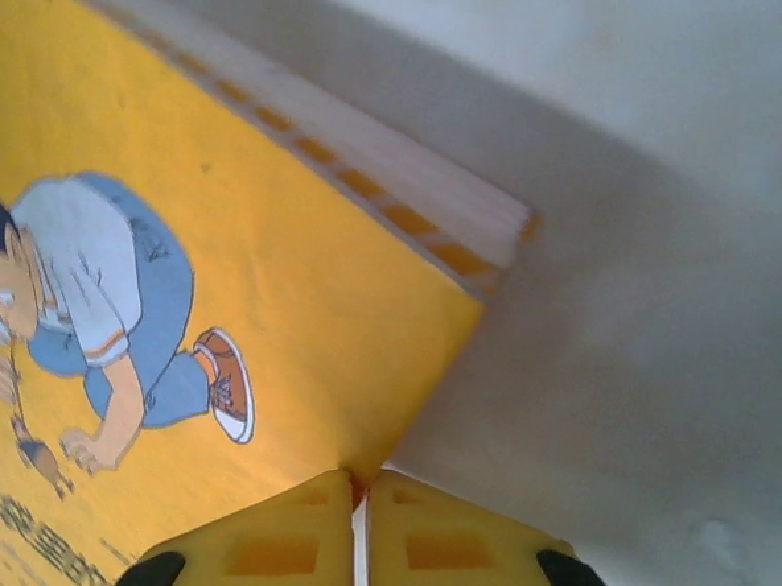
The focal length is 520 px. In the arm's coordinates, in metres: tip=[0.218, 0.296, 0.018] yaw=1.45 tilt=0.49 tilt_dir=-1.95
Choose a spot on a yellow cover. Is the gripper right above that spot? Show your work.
Yellow cover: at (227, 321)
Spot straight below the gripper: (387, 464)
Gap right in the image ≈ -0.024 m
Gap up in the image ≈ 0.031 m
Image right, in the arm's axes = (cos(yaw), sin(yaw)) = (cos(1.45), sin(1.45)) = (0.121, 0.993)
Image up, in the arm's axes = (-sin(yaw), cos(yaw)) = (-0.993, 0.121)
Move = gap right × image right + gap up × image up = -0.024 × (0.121, 0.993) + 0.031 × (-0.993, 0.121) = (-0.034, -0.020) m
Goal = tip + move = (0.218, 0.296) + (-0.034, -0.020) = (0.184, 0.276) m
Distance to move = √((-0.034)² + (-0.020)²) = 0.039 m
Lined up (within 0.02 m)? 0.039 ≥ 0.02, so no
